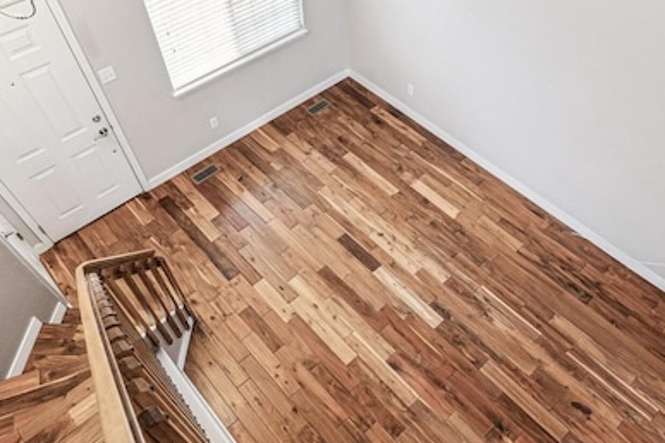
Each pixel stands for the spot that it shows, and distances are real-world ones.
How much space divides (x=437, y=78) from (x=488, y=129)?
2.23 feet

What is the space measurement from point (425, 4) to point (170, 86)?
7.40 feet

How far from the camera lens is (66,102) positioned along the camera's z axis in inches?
141

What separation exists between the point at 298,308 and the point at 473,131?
88.8 inches

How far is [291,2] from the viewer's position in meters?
4.49

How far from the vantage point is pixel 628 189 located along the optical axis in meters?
3.44

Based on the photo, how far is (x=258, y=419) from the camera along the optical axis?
3.15m

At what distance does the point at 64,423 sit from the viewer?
2.19 meters

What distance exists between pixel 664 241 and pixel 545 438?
169cm

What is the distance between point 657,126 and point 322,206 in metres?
2.57

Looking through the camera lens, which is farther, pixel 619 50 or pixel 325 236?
pixel 325 236

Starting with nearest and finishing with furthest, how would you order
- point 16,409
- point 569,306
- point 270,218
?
point 16,409 → point 569,306 → point 270,218

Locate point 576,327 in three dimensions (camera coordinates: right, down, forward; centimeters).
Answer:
(180, 78, 345)

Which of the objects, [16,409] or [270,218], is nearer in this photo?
[16,409]

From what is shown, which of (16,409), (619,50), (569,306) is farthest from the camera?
(569,306)

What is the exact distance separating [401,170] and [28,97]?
9.73ft

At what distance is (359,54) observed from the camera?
5.07 m

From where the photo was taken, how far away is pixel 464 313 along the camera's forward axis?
3562mm

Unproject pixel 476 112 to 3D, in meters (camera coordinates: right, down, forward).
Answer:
(1.29, -0.97, 4.22)

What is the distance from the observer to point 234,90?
4.53 m

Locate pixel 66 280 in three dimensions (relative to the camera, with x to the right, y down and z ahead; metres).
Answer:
(-2.10, 0.47, 3.91)

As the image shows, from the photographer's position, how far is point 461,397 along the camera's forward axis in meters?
3.18
